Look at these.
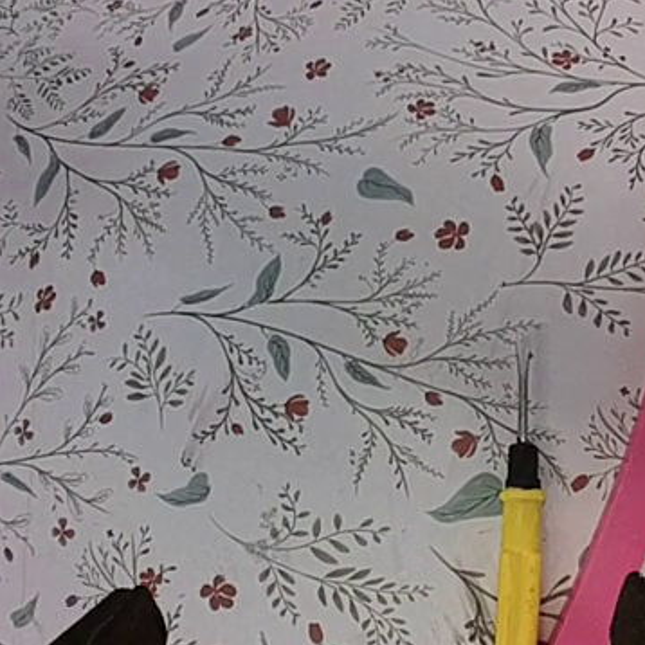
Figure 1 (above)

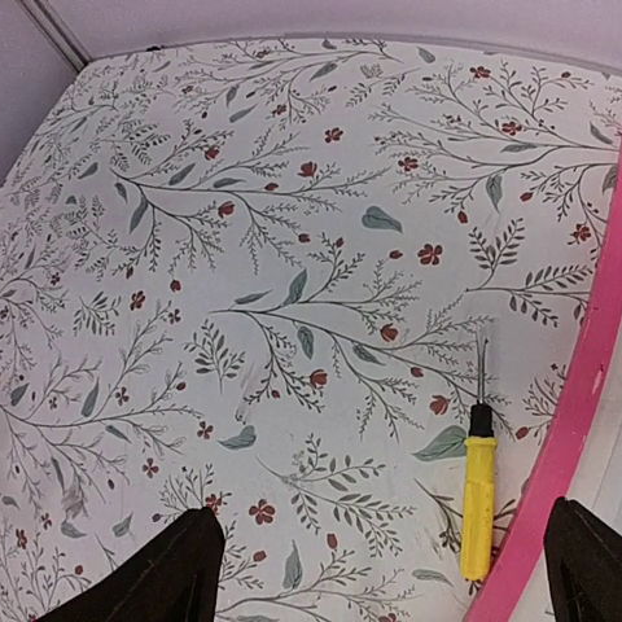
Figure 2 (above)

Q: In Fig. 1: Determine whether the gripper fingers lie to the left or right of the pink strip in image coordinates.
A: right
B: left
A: B: left
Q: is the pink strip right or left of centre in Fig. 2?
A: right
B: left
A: A: right
